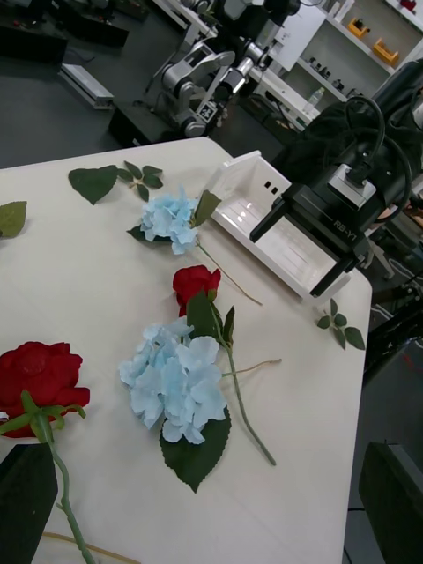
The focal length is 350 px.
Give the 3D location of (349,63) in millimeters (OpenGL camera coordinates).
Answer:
(1748, 2737, -4276)

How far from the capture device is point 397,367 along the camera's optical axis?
2636mm

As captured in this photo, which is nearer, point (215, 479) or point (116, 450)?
point (116, 450)

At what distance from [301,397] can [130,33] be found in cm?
487.5

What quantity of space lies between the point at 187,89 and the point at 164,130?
0.42m

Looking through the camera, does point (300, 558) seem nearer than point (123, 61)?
Yes

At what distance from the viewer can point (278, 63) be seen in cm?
293.6

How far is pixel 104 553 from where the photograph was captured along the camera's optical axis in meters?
0.31

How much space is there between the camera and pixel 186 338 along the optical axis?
1.332 ft

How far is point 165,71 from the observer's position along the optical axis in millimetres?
2008

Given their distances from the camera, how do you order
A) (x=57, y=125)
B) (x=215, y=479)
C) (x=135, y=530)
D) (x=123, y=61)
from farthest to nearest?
(x=123, y=61)
(x=57, y=125)
(x=215, y=479)
(x=135, y=530)

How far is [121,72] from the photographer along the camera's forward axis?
3148mm

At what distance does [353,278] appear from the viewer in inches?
41.00

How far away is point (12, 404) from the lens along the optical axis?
304 mm

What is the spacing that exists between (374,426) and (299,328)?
1.72 meters

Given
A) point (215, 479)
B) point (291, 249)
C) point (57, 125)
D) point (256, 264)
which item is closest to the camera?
point (215, 479)

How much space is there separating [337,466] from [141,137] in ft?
7.19

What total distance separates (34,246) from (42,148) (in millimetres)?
1705

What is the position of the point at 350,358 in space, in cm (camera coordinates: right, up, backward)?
(30.3, -16.4, -74.3)

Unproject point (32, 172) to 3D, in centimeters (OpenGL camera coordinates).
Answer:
(-29.4, 18.3, -56.9)

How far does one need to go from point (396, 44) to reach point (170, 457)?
205.35 inches

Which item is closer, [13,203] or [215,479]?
[215,479]

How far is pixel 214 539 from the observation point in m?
0.36
